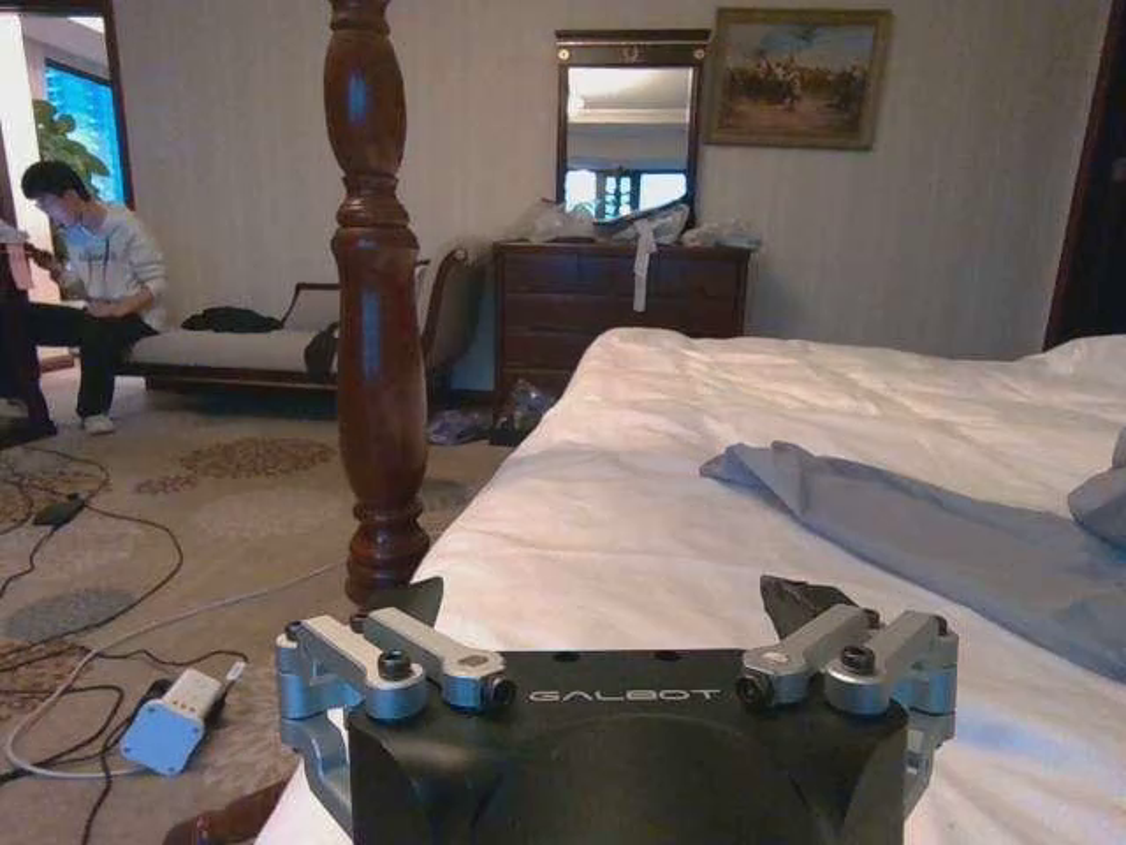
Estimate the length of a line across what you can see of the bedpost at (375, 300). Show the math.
Real span: about 7.4 cm
Edge pixels: (342, 302), (414, 299)
Span in pixels = sqrt((414 - 342)^2 + (302 - 299)^2) = 72 px
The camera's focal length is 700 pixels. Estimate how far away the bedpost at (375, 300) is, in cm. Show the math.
Distance = focal length * real span / span in pixels = 700 * 7.4 / 72 = 71.9 cm
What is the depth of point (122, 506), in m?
2.218
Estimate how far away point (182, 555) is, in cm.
187.4
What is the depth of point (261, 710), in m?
1.256
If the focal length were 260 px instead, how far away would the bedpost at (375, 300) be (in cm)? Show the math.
Distance = focal length * real span / span in pixels = 260 * 7.4 / 72 = 26.7 cm
